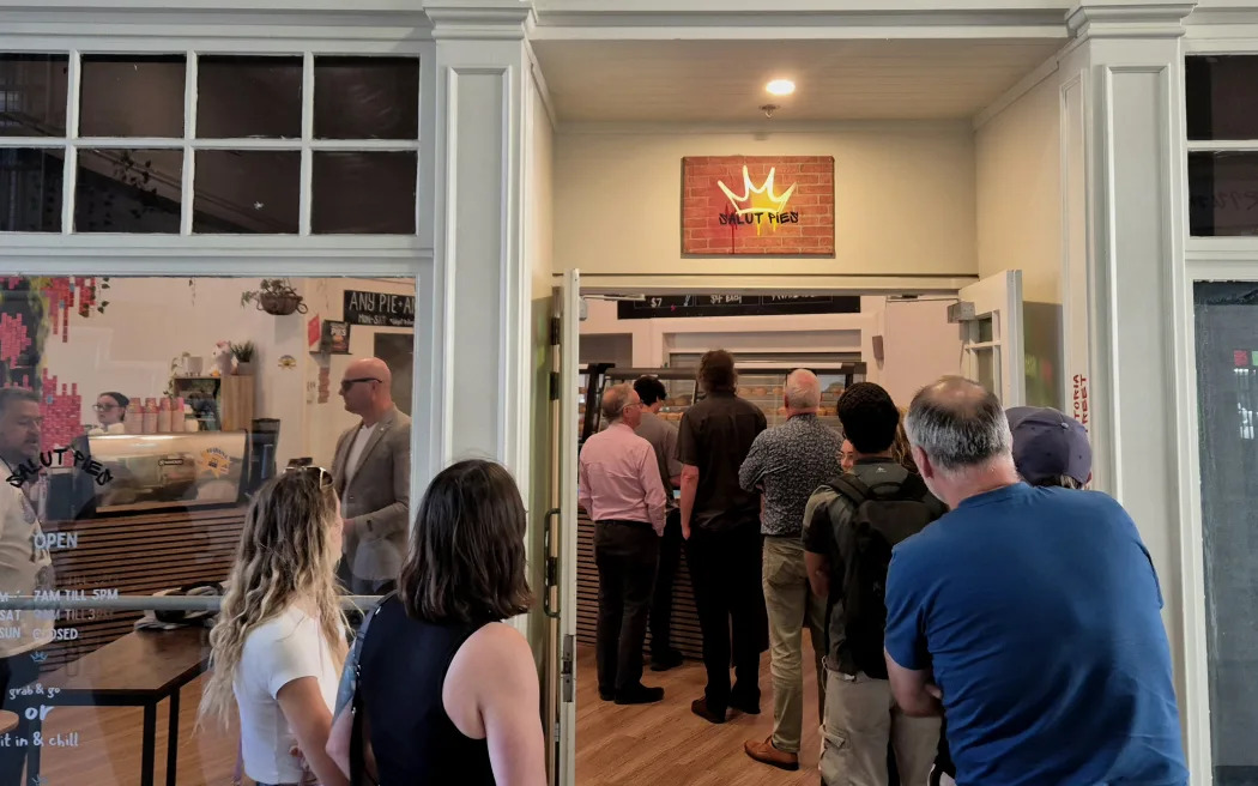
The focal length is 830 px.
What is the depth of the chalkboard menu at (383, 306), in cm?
247.9
